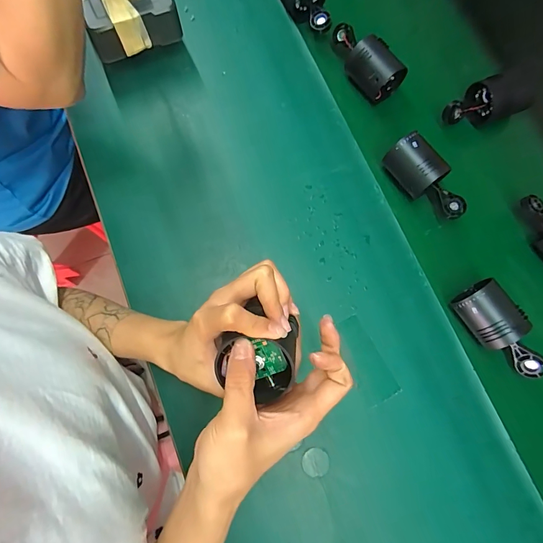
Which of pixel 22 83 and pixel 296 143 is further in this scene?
pixel 296 143

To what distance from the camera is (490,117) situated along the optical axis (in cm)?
48.9

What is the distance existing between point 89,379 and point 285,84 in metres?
0.441

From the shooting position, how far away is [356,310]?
1.419ft

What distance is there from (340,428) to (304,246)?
214mm

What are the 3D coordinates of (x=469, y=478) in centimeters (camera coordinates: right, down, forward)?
(21.9, 22.9, 39.6)

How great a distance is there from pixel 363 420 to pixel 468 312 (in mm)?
170

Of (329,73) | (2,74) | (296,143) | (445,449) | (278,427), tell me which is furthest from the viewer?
(329,73)

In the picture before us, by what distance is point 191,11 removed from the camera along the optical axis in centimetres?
53.1

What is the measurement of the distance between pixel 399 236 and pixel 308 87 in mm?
246

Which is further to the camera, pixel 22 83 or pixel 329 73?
pixel 329 73

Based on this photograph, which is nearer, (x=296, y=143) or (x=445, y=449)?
(x=445, y=449)

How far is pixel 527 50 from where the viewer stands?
73.8cm

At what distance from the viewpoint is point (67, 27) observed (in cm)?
34.8

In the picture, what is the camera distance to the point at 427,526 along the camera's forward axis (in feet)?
1.251

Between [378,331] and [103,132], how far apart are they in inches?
17.49

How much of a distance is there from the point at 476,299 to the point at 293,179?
261 mm

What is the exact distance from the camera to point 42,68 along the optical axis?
0.356 meters

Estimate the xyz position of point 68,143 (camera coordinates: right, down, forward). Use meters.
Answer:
(-0.345, -0.218, 0.609)

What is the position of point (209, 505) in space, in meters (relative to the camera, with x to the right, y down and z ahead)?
(-0.040, 0.150, 0.230)

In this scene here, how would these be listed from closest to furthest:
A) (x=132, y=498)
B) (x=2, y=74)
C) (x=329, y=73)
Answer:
(x=132, y=498) < (x=2, y=74) < (x=329, y=73)

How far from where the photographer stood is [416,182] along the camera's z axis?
43.9cm

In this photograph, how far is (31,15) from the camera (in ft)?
1.059
